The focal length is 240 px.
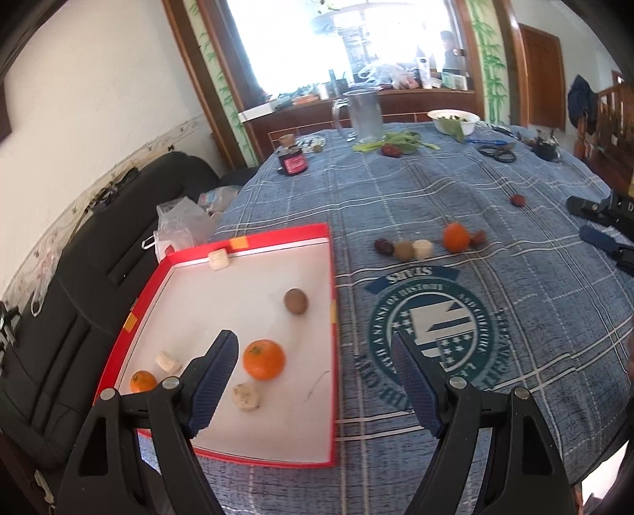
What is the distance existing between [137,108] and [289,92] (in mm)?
914

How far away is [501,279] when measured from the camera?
0.197 metres

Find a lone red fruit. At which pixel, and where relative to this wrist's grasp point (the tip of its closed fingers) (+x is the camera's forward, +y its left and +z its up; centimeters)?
(518, 200), offset (13.2, -30.8, 13.6)

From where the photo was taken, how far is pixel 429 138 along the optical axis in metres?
0.508

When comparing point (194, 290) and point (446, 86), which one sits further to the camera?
point (446, 86)

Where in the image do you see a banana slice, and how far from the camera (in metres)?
(422,250), 0.244 metres

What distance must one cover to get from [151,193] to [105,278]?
460 mm

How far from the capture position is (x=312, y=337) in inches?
8.38

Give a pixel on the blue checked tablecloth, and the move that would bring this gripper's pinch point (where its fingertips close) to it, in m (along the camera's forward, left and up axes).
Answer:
(396, 190), offset (0.231, -0.132, 0.158)

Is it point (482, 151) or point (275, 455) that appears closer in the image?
point (275, 455)

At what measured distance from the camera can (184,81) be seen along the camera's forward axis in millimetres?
1126

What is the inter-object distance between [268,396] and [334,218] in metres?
0.254

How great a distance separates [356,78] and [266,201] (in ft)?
3.379

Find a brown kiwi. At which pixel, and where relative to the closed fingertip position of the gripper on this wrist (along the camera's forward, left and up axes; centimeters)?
(295, 301), offset (9.6, 1.7, 0.3)

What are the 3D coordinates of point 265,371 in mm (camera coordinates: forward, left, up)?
(174, 38, -80)

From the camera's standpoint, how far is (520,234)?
0.224 meters

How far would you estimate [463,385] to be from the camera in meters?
0.065

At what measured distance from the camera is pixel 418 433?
13.2 centimetres

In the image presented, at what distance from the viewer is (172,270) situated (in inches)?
13.32

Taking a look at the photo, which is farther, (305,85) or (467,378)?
(305,85)

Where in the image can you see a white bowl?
[454,119]

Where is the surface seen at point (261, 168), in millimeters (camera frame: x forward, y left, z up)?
(594, 138, 262)

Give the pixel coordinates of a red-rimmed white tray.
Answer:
[328,278]
